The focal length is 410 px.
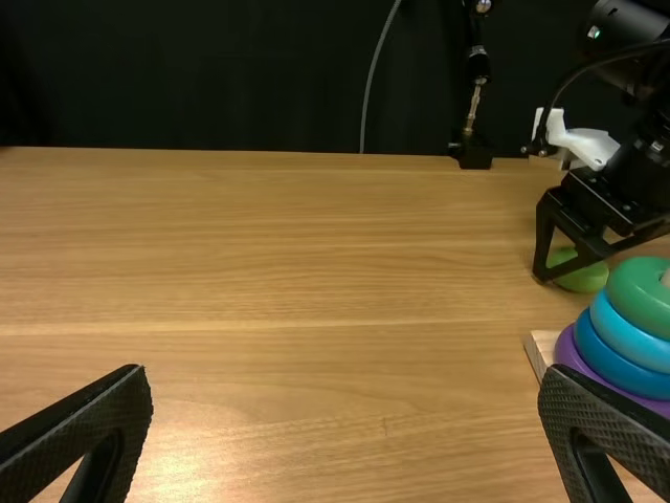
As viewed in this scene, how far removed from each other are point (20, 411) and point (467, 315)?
312 millimetres

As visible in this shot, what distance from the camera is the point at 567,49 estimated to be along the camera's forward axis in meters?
0.651

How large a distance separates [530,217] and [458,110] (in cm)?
26.4

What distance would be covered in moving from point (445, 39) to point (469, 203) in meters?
0.277

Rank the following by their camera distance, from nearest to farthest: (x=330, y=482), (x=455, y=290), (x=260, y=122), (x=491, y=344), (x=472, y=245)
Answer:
(x=330, y=482)
(x=491, y=344)
(x=455, y=290)
(x=472, y=245)
(x=260, y=122)

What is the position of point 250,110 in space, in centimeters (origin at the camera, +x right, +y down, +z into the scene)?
(-13.6, -21.5, 63.2)

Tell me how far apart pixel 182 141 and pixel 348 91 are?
0.272 m

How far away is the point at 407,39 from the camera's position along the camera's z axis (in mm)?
601

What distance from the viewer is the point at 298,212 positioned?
45.8 cm

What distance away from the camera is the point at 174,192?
0.478 meters

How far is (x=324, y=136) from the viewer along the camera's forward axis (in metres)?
0.665

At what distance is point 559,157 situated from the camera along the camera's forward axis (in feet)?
1.160

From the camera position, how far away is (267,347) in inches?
11.59

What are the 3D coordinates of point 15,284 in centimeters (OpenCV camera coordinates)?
(-26.5, 2.9, 33.2)

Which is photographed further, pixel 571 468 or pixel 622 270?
pixel 622 270

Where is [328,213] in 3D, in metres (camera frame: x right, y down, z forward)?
(-0.012, -0.040, 0.460)

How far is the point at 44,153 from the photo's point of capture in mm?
548

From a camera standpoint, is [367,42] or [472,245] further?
[367,42]

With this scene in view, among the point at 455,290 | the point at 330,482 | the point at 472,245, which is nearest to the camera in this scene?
the point at 330,482

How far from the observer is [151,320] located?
1.015ft

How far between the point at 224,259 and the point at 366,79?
39.4 cm

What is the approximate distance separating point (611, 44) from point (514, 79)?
0.425 m

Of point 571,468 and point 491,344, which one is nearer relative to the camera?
point 571,468
